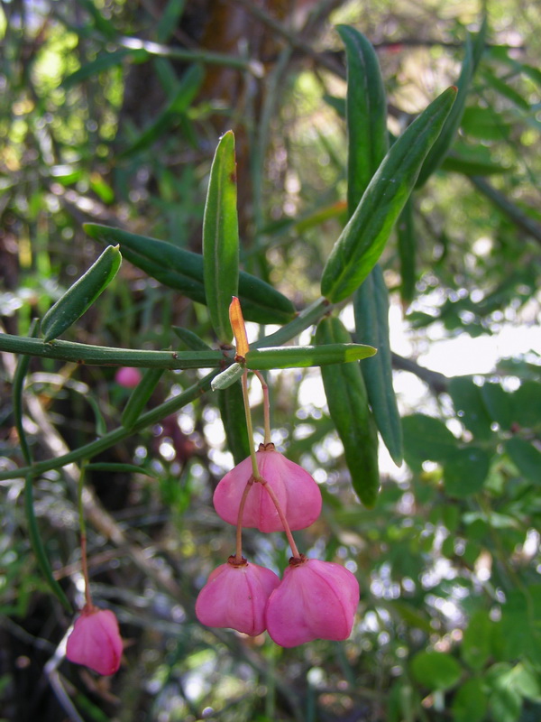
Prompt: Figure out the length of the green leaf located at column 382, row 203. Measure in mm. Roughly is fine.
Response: 27

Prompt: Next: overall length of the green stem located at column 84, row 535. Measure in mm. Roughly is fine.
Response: 17

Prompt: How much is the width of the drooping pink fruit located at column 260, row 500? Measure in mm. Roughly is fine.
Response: 12

